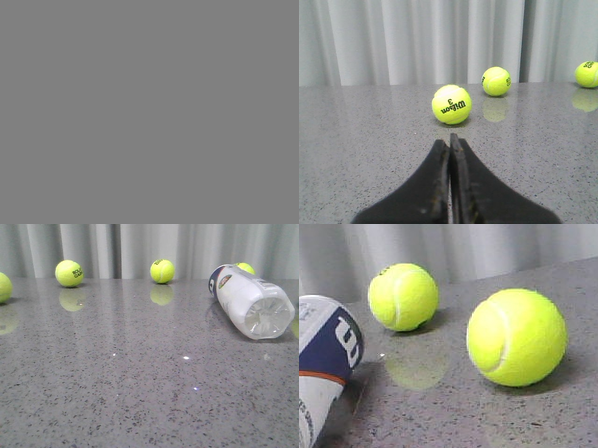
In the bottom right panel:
What's the z-distance of the ball seen at (517, 337) from the camera in millimeters? I'd estimate 315 mm.
Do you know how wide the ball seen at (517, 337) is in millimeters? About 66 mm.
